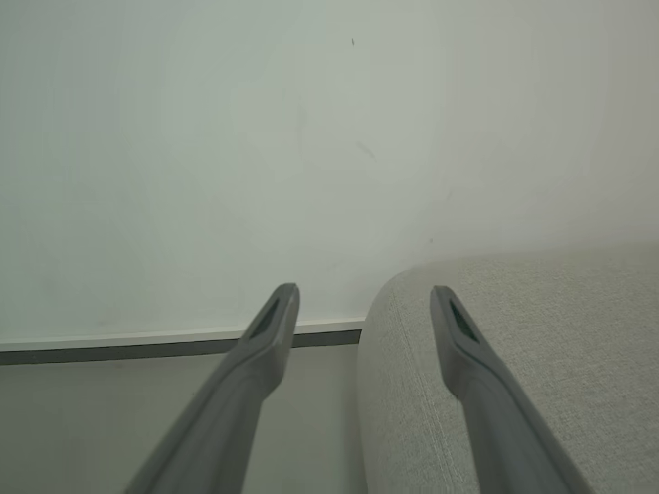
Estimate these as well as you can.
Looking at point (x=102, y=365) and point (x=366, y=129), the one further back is point (x=102, y=365).
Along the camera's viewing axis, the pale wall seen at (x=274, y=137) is 57.4cm out.
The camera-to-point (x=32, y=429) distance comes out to 60.5cm.
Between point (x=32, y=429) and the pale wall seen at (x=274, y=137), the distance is 66.9cm.
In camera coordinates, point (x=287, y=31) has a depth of 51.0cm.
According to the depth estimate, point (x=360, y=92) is 54.3cm from the camera.
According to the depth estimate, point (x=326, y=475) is 49.8cm from the camera.
